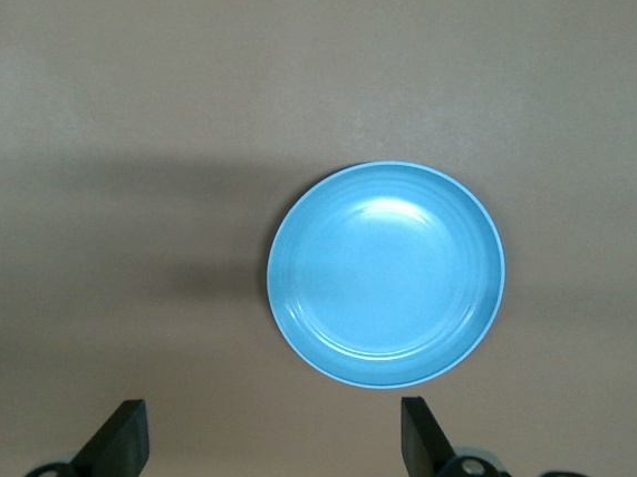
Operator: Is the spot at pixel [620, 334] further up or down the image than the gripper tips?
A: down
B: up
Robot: B
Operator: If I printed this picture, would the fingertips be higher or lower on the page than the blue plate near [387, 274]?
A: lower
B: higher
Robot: A
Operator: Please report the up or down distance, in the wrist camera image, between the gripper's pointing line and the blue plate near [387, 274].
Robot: Up 1.1 cm
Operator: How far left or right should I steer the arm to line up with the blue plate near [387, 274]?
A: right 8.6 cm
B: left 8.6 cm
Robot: A
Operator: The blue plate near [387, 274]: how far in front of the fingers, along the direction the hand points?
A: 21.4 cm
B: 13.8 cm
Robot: A
